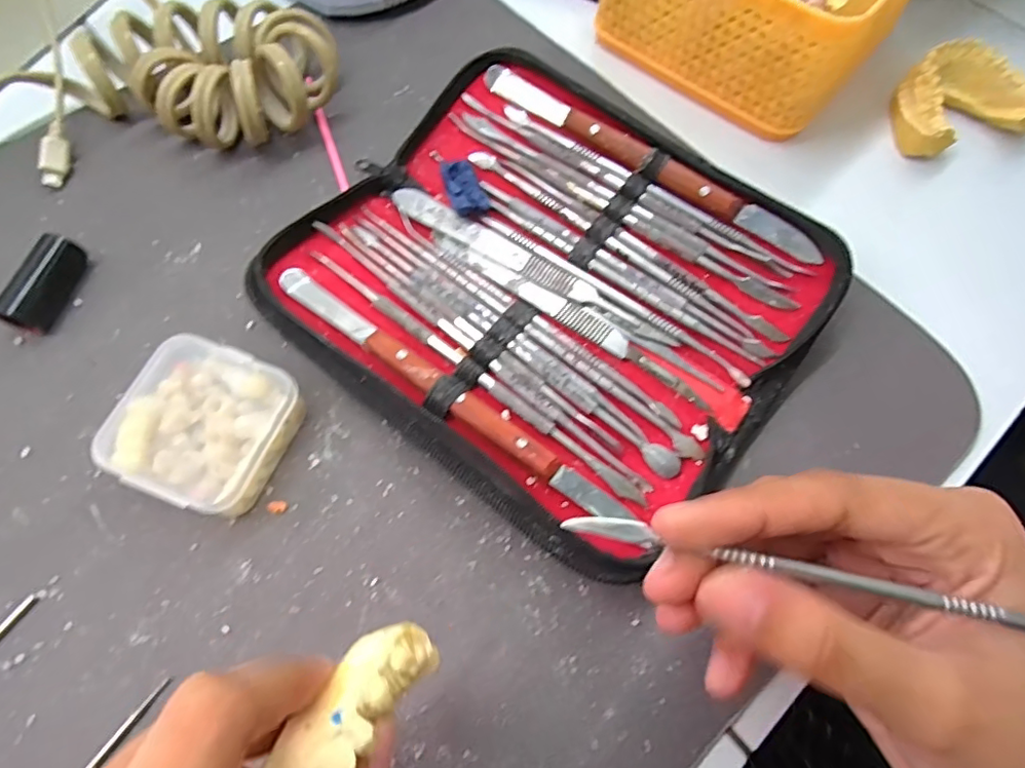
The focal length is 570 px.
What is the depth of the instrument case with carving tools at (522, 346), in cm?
23.6
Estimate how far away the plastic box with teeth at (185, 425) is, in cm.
21.1
